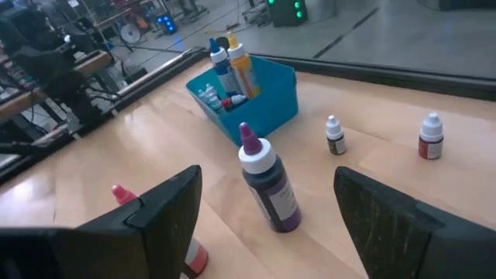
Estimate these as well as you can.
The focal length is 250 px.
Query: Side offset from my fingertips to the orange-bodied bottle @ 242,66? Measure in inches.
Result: 0.8 left
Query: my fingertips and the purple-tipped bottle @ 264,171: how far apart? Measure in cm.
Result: 8.6
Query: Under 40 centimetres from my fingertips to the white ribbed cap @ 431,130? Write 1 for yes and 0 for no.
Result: 1
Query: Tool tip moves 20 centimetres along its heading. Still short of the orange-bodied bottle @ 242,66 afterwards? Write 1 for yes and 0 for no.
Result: 1
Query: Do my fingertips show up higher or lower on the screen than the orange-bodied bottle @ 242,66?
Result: lower
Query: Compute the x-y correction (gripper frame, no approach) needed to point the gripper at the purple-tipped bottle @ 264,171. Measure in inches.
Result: 0.1 right, 1.4 down
